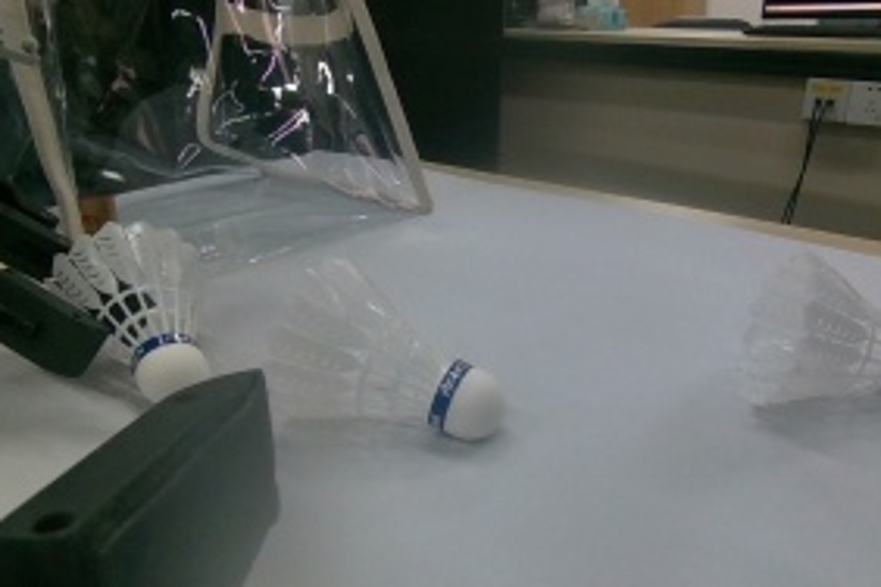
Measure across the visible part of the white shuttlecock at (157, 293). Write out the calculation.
True size ≈ 4.4 cm
Edge pixels: (114, 330), (195, 262)
Size in pixels = √((195 - 114)² + (330 - 262)²) = 106 px
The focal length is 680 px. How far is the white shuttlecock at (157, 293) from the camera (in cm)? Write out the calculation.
Distance from the camera = focal length · true size / size in pixels = 680 · 4.4 / 106 = 28.2 cm
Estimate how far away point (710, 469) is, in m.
0.230
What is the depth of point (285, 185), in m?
0.437
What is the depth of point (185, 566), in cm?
6.7
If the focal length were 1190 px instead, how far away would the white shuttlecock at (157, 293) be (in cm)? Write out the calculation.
Distance from the camera = focal length · true size / size in pixels = 1190 · 4.4 / 106 = 49.4 cm
